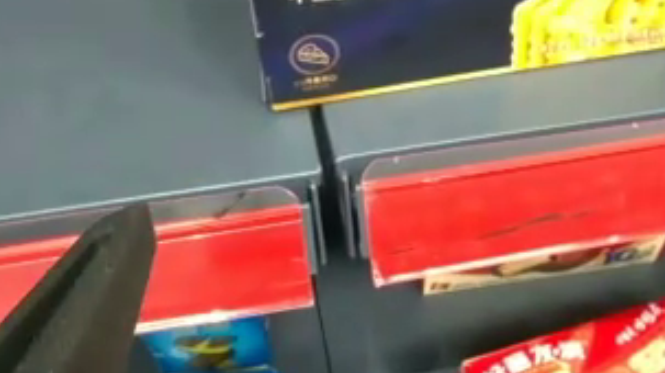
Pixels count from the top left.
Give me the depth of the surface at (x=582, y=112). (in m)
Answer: roughly 0.242 metres
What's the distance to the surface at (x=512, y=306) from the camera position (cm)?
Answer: roughly 62.1 centimetres
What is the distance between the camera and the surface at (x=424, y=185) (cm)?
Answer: roughly 23.3 centimetres
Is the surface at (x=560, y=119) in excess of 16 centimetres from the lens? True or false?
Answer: true
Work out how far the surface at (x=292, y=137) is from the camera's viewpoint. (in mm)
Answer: roughly 243 millimetres
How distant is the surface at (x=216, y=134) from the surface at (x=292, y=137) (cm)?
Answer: roughly 2.6 centimetres
